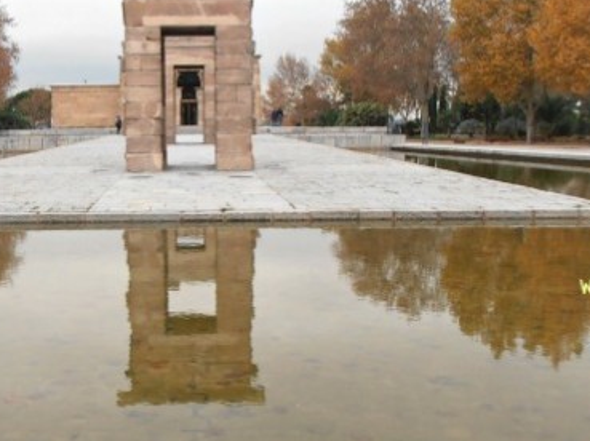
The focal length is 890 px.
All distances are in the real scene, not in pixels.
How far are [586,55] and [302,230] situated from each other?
29.4 metres

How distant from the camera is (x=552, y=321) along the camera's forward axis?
6.90 meters

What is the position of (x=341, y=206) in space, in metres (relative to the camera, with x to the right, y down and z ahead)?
(0.66, -0.19, 13.20)

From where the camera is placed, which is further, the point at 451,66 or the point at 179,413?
the point at 451,66

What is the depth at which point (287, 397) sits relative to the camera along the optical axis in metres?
4.91

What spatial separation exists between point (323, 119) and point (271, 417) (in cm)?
7265

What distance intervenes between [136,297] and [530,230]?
20.5ft

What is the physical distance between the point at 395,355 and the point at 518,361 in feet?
2.50

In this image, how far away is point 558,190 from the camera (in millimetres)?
19090

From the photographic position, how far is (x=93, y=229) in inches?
472

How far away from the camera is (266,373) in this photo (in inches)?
211

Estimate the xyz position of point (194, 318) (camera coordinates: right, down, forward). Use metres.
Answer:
(-0.77, 0.75, 6.72)

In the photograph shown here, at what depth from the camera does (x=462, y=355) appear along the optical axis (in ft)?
19.3

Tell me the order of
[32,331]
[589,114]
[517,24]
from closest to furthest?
[32,331] → [517,24] → [589,114]

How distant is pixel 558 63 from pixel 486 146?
6.81 meters

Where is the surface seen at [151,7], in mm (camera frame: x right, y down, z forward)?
(-3337, -4899, 20674)

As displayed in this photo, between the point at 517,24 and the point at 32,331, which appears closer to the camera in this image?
the point at 32,331

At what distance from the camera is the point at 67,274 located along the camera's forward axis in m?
8.62

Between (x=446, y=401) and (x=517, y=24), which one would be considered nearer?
(x=446, y=401)

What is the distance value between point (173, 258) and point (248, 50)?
12.6 metres

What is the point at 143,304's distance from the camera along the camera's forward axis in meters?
7.21

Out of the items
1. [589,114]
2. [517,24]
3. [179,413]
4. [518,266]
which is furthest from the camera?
[589,114]

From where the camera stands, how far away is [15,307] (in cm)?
705
